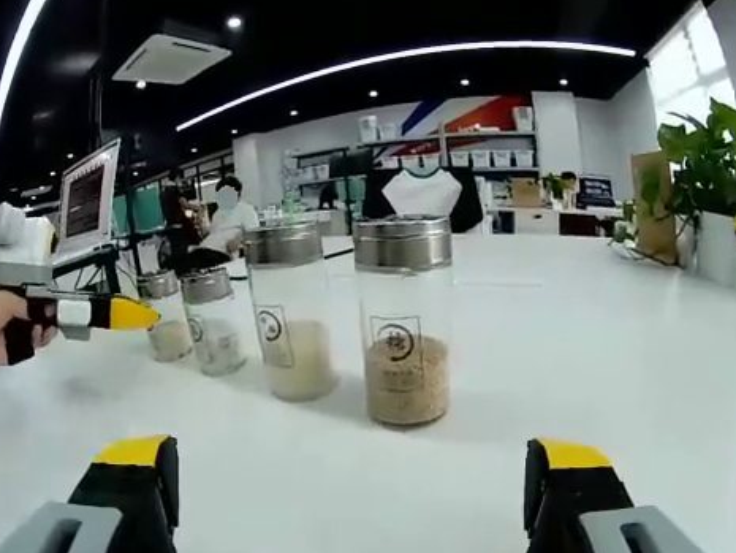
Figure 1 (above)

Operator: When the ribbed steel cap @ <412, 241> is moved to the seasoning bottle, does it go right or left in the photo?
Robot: left
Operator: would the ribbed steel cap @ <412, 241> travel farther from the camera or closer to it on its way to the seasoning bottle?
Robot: farther
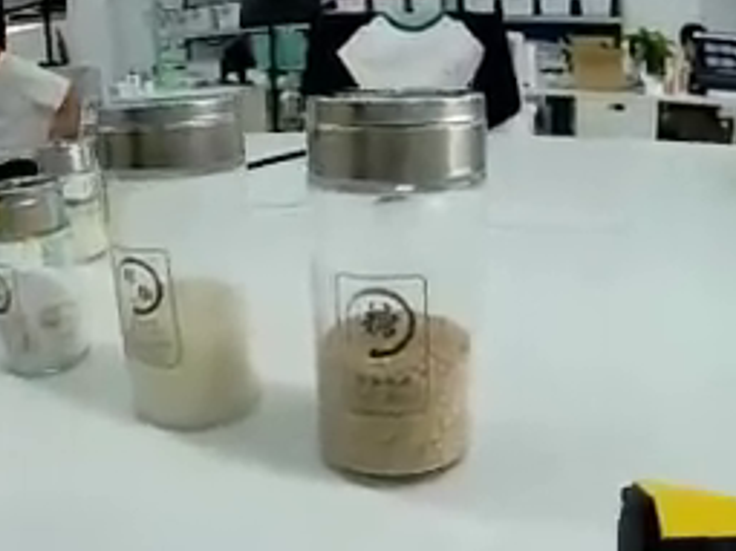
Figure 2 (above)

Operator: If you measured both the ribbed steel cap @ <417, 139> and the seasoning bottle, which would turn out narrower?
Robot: ribbed steel cap
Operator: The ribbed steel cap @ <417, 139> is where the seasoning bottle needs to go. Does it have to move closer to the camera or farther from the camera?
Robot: closer
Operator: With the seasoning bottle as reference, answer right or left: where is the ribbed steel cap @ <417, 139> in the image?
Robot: right
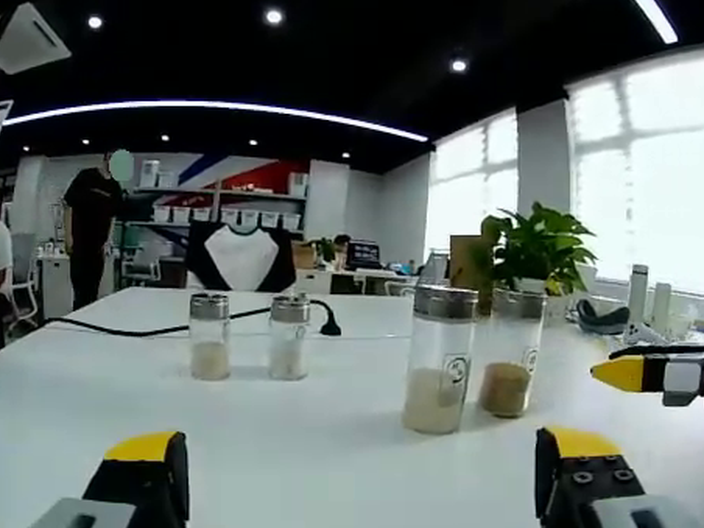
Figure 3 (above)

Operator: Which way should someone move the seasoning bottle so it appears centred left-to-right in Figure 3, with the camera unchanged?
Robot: left
